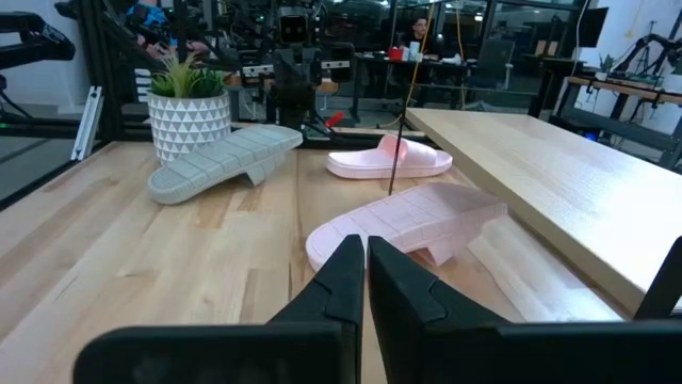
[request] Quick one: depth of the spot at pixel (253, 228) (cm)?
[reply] Roughly 45.0 cm
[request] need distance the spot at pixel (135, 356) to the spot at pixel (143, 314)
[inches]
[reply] Roughly 12.8 in
